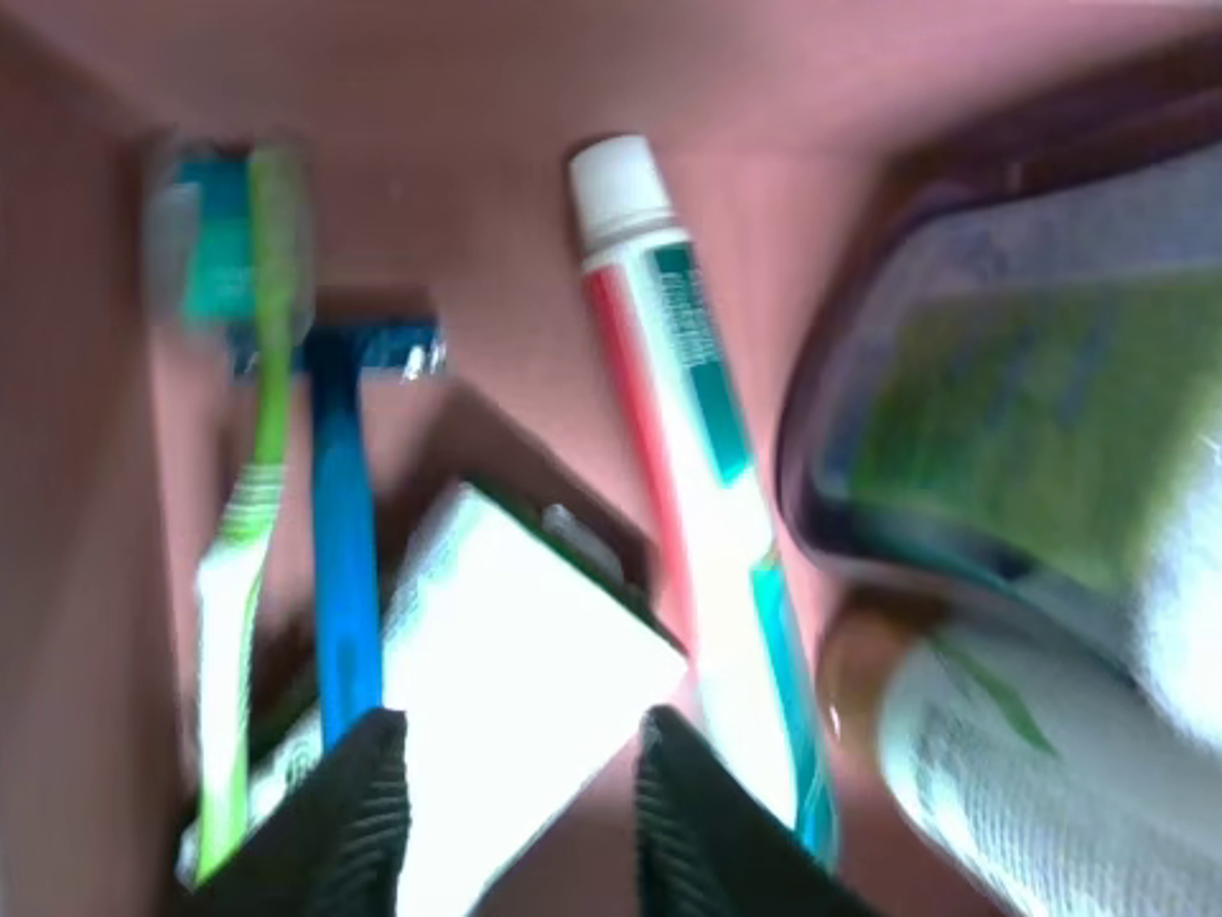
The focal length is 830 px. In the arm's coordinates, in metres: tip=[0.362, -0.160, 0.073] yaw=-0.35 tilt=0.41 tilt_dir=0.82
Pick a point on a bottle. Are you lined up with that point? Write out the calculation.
Bottle: at (1095, 818)
Spot straight below the gripper: (449, 624)
Error right in the image ≈ 0.088 m
Error up in the image ≈ -0.018 m
Image right, in the arm's axes = (cos(yaw), sin(yaw)) = (cos(-0.35), sin(-0.35)) = (0.939, -0.343)
Image up, in the arm's axes = (-sin(yaw), cos(yaw)) = (0.343, 0.939)
Move = error right * image right + error up * image up = 0.088 * (0.939, -0.343) + (-0.018) * (0.343, 0.939) = (0.076, -0.047) m
Goal = tip + move = (0.362, -0.160) + (0.076, -0.047) = (0.438, -0.207) m
Length of the move = sqrt(0.076^2 + (-0.047)^2) = 0.089 m
Lined up (within 0.02 m)? 0.089 >= 0.02, so no
